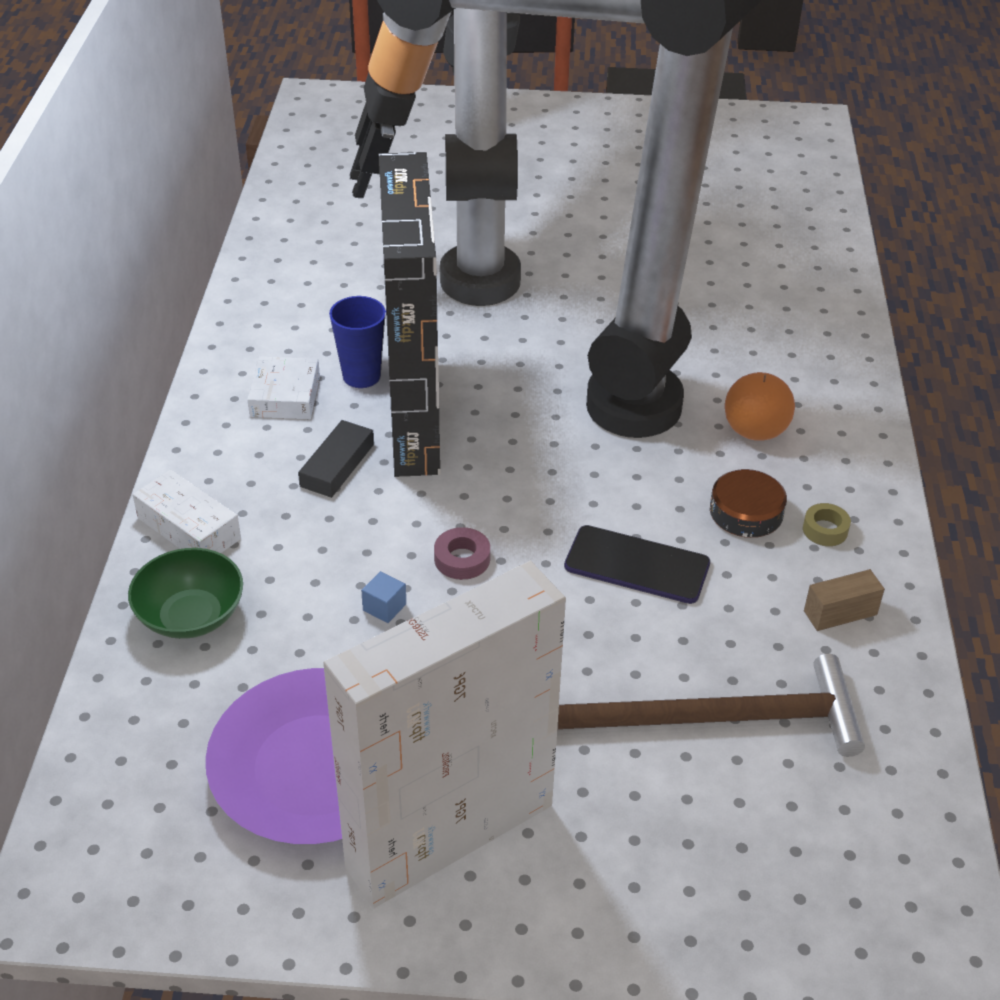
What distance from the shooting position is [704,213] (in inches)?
84.49

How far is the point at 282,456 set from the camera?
69.07 inches

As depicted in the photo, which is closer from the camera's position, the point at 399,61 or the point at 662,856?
the point at 662,856

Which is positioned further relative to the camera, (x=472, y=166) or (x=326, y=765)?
(x=472, y=166)

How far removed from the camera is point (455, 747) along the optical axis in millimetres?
1237

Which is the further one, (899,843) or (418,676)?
(899,843)

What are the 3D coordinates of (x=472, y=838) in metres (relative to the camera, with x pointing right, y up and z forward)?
(-0.025, -0.311, 1.350)

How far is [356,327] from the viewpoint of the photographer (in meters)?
1.84

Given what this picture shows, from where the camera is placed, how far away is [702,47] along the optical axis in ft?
4.66

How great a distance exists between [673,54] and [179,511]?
71.7 centimetres

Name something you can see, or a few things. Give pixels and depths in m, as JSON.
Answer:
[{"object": "block", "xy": [336, 458], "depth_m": 1.717}, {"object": "box", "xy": [446, 730], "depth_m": 1.213}]

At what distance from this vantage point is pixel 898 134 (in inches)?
154.51

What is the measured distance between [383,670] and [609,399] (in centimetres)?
72.9

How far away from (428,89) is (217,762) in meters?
1.36

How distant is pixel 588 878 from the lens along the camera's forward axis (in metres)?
1.35

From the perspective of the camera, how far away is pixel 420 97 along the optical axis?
7.808ft

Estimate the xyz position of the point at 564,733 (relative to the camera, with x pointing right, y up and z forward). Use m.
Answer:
(0.064, -0.233, 1.465)

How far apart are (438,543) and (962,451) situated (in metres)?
1.72
